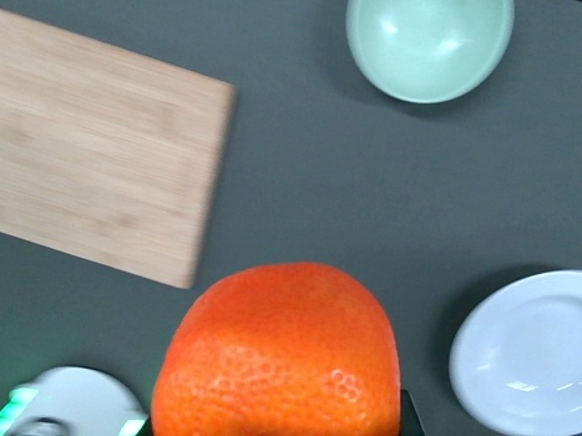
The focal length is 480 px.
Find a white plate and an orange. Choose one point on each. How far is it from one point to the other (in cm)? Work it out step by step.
White plate: pixel (557, 351), depth ≈ 55.4 cm
Orange: pixel (278, 412), depth ≈ 10.7 cm
Offset across the image ≈ 29.5 cm
Depth offset = 55.4 - 10.7 = 44.7 cm
Total distance = √(offset across the image² + depth offset²) = √(29.5² + 44.7²) = 53.6 cm
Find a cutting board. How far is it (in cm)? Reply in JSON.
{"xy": [75, 145], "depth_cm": 51.5}
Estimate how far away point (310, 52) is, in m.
0.477
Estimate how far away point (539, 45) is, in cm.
45.6
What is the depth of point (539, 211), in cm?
51.2
